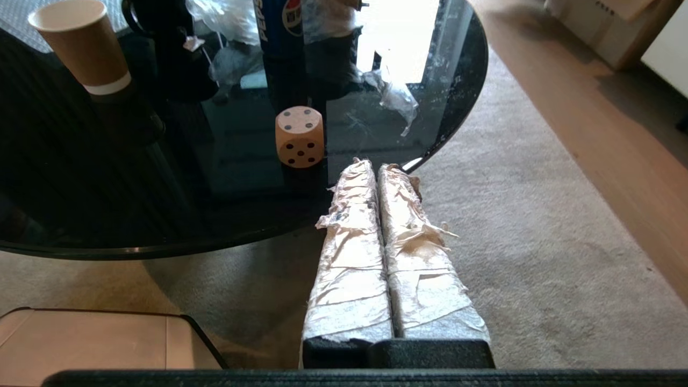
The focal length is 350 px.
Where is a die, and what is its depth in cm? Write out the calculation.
Position in the image: (299, 136)
Opposite edges: (297, 106), (302, 167)
Size in pixels = sqrt((302 - 297)^2 + (167 - 106)^2) = 61 px
Real size ≈ 6.6 cm
Distance = focal length * real size / size in pixels = 350 * 6.6 / 61 = 37.9 cm
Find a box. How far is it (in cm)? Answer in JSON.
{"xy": [617, 26], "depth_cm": 127.9}
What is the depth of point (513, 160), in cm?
100.9
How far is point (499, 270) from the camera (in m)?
0.79
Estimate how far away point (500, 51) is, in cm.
138.6
